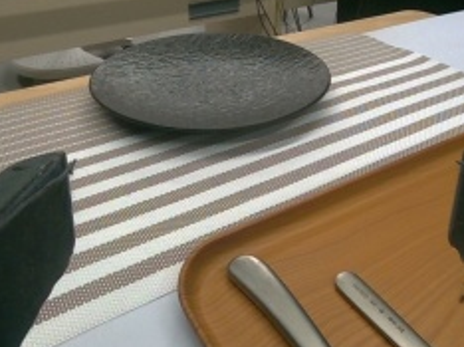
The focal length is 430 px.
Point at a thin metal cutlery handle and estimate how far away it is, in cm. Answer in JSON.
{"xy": [367, 300], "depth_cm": 19.2}
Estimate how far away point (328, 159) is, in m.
0.296
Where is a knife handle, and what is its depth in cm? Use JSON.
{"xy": [256, 278], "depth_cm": 19.9}
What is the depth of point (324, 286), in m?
0.202
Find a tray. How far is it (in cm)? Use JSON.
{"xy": [367, 229], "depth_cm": 23.4}
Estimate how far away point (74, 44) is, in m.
1.413
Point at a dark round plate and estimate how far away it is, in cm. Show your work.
Location: (195, 82)
Edges: (90, 82), (328, 82)
Size in the image = 328 − 90 = 238 px
True size ≈ 19.9 cm
Distance from the camera = focal length × true size / size in the image = 430 × 19.9 / 238 = 36.0 cm
